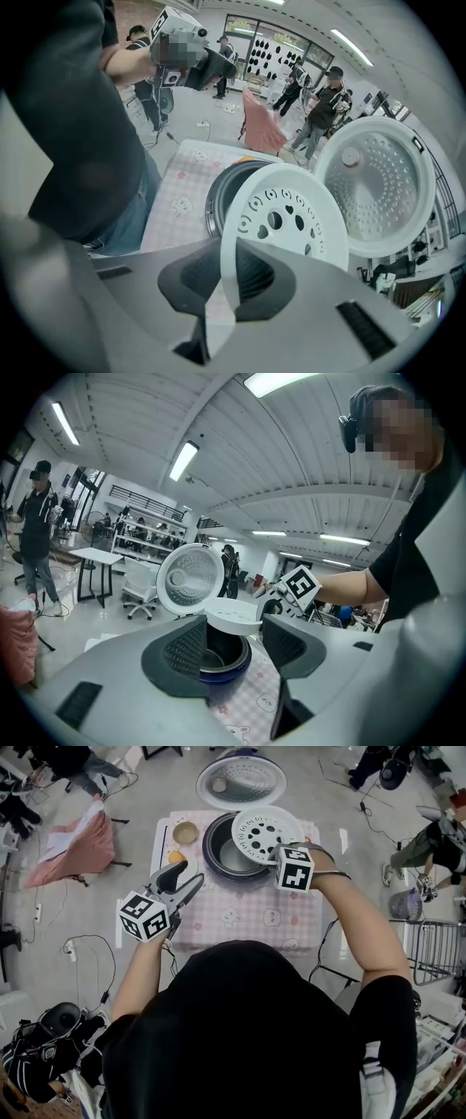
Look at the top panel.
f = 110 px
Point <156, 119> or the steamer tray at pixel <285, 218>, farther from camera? I think point <156, 119>.
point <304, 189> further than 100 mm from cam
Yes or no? yes
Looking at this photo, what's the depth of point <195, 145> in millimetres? Around 568 mm.
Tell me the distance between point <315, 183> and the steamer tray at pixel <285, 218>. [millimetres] ~71 mm
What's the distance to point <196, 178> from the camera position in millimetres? Approximately 475 mm.
